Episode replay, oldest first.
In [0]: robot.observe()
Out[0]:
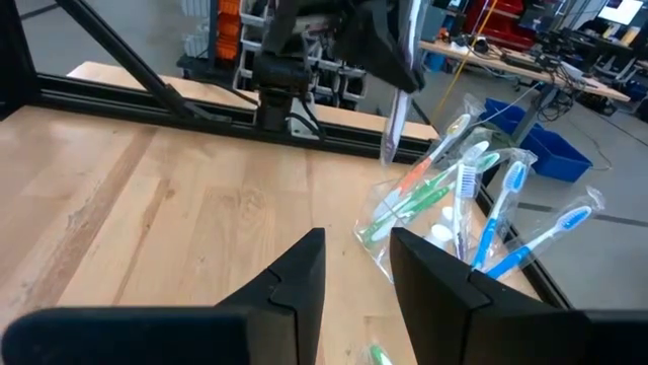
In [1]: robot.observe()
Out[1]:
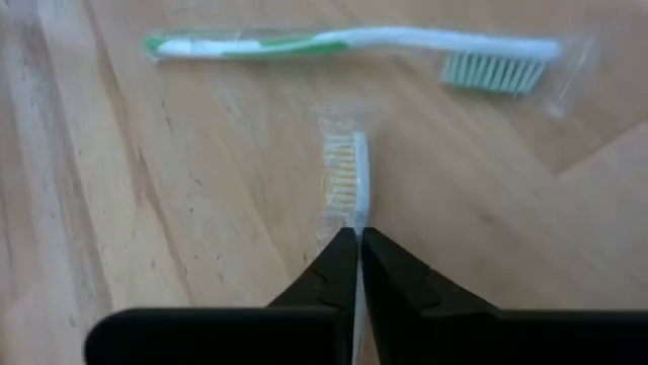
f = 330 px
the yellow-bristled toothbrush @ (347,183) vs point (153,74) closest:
The yellow-bristled toothbrush @ (347,183).
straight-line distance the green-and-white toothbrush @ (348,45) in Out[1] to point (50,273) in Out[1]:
0.20 meters.
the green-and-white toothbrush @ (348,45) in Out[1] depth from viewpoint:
0.12 meters.
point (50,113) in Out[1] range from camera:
0.21 meters.
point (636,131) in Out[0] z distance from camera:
4.54 meters.
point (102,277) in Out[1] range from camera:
0.17 meters.
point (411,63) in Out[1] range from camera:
0.12 meters.
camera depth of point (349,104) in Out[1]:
0.13 meters.
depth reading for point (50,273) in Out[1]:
0.18 meters.
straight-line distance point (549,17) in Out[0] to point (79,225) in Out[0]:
5.37 meters.
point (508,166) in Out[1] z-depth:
0.10 meters.
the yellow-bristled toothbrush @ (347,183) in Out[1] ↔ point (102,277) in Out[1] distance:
0.14 meters.
